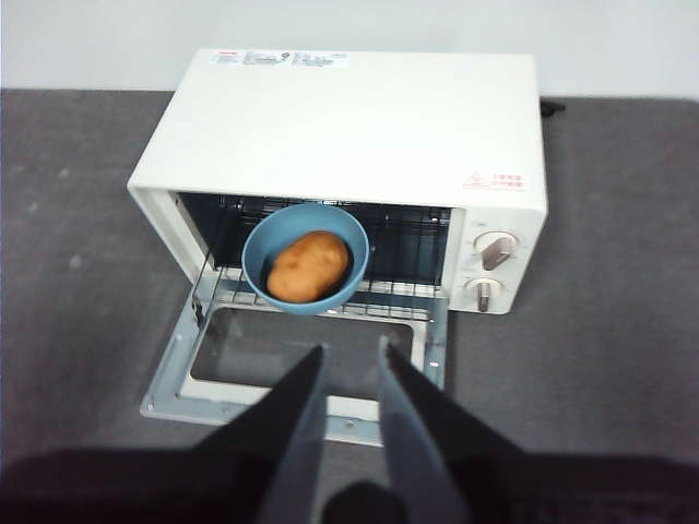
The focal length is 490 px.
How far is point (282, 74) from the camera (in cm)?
52.1
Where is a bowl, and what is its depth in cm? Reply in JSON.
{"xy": [261, 246], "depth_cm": 49.1}
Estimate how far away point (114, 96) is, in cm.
82.6
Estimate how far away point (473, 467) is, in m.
0.064
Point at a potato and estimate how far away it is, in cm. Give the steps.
Pixel: (308, 266)
Edges: (274, 296), (343, 242)
Apparent size = sqrt((343 - 274)^2 + (296 - 242)^2) = 88 px
Real size ≈ 8.5 cm
Depth = focal length * real size / apparent size = 490 * 8.5 / 88 = 47.3 cm
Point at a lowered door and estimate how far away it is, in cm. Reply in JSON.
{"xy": [174, 399], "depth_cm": 48.6}
